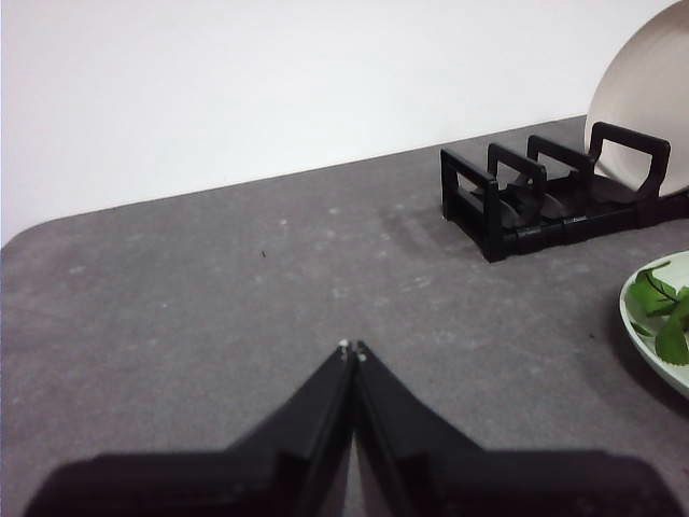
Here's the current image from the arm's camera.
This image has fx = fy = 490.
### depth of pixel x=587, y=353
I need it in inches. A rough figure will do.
13in

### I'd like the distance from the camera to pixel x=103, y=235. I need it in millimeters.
623mm

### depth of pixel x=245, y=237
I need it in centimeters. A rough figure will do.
56cm

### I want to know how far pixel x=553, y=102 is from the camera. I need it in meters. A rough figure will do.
0.82m

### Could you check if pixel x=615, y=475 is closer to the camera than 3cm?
no

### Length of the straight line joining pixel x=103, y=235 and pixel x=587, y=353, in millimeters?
565mm

